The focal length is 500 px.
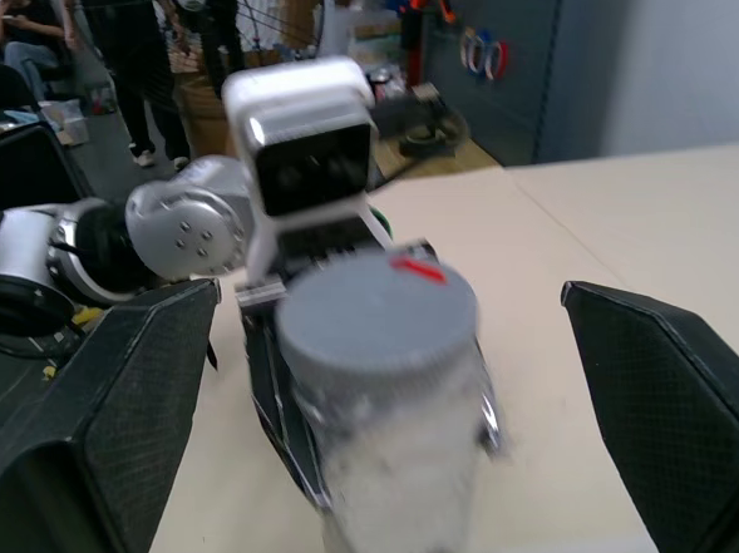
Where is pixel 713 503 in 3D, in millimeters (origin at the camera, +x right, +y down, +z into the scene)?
(43, 28, 62)

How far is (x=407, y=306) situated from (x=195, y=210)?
18.2cm

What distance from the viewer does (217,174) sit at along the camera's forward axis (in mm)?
273

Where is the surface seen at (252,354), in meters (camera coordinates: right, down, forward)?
(-0.039, 0.026, 0.165)

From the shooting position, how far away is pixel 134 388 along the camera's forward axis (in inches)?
2.53

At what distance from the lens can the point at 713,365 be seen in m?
0.065

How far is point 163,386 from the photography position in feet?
0.238

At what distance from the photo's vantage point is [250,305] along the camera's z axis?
173 millimetres

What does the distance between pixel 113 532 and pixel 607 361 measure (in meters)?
0.079

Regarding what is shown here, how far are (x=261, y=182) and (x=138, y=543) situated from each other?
0.130m

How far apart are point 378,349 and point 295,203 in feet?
0.342

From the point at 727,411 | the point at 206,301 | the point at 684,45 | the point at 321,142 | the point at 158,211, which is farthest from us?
the point at 684,45

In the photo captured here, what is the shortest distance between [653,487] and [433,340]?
4.4cm

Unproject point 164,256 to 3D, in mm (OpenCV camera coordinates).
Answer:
(-112, -11, 269)

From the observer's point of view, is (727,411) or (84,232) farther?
(84,232)

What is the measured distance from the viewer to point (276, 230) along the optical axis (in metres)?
0.199

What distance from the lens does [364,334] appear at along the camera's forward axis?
0.104 m

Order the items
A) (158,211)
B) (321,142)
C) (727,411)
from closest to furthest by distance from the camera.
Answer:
(727,411), (321,142), (158,211)

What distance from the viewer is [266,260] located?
0.206 meters

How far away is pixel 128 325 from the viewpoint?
7.0 cm

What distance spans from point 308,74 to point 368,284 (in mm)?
90

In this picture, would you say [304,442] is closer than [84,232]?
Yes

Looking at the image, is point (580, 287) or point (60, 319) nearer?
point (580, 287)
